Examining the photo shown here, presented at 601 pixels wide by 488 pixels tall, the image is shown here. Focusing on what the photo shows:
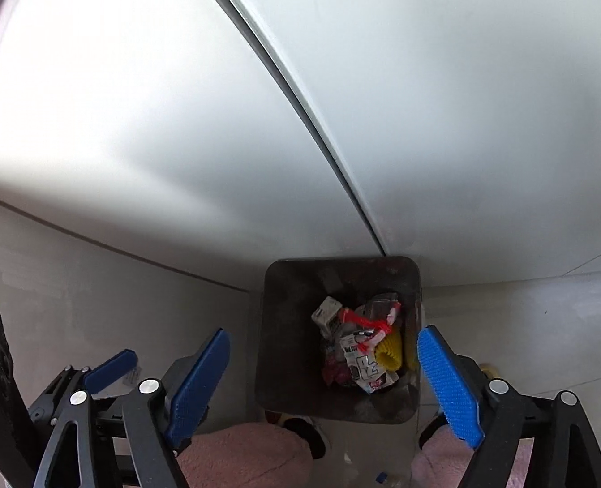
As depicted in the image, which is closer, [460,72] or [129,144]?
[460,72]

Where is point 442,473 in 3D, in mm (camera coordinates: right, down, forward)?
(206, 342, 261)

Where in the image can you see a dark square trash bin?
[277, 323]

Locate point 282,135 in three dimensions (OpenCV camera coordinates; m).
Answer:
(-0.010, -0.056, 0.134)

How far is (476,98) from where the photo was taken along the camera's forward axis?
0.089 metres

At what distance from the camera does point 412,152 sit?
0.446ft

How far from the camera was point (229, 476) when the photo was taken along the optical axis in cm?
30.7

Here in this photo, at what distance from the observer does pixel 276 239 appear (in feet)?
0.960

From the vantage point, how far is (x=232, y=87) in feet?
0.336

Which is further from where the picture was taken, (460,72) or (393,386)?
(393,386)

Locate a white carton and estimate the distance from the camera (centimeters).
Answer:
(325,314), 45.3 centimeters

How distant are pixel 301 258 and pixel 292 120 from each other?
241 millimetres

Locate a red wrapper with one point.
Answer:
[362, 321]

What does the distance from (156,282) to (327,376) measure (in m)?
0.344

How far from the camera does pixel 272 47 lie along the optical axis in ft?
0.271

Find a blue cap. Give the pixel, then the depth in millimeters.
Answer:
(382, 478), 461 millimeters

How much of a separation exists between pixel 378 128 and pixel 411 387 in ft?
0.857

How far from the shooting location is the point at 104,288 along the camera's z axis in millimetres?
339

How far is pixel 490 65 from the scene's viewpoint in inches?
2.79

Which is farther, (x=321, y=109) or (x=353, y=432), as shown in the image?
(x=353, y=432)
